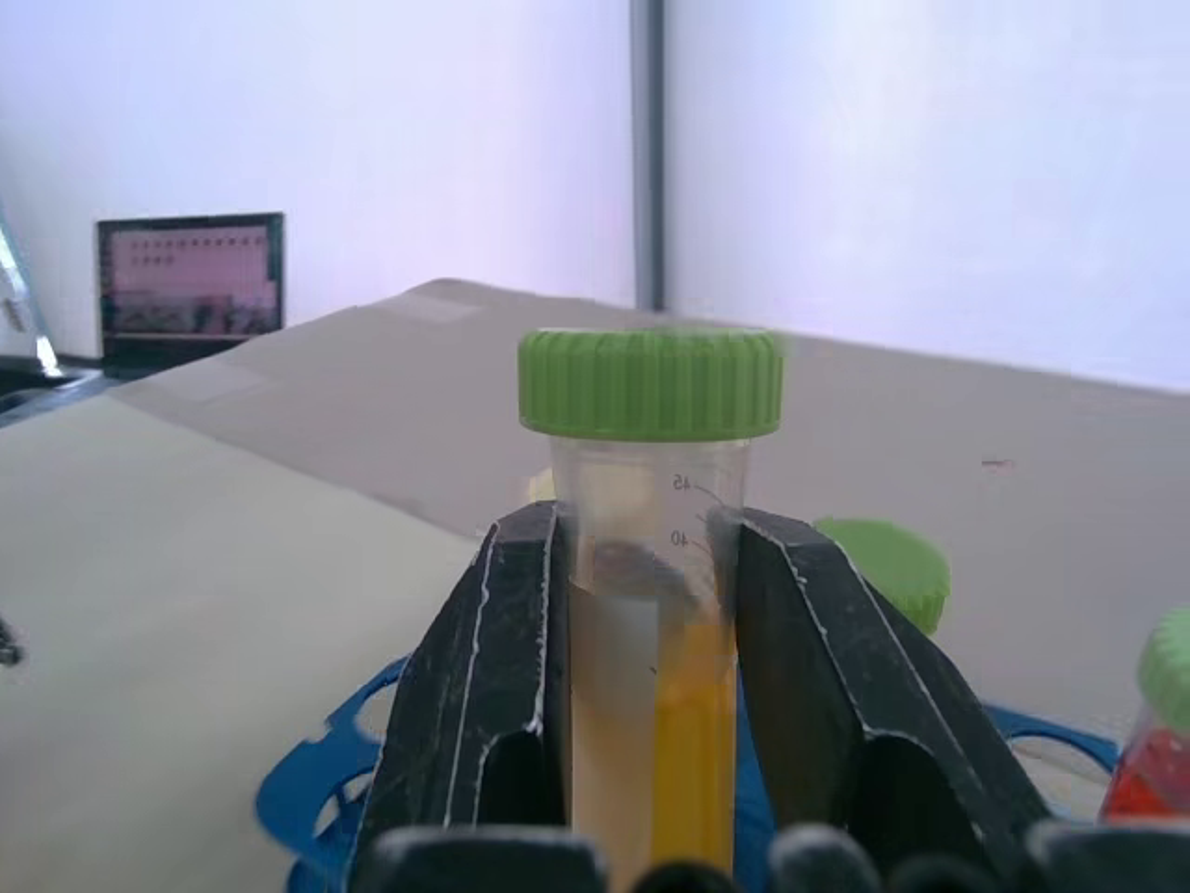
Grasp planning: width of the green cap at <666, 386>? Answer: It measures about 0.5 in.
Can you tell how far the green cap at <666, 386> is from the camera? Answer: 3.2 in.
The green cap at <666, 386>: how long? Answer: 1.2 in, roughly.
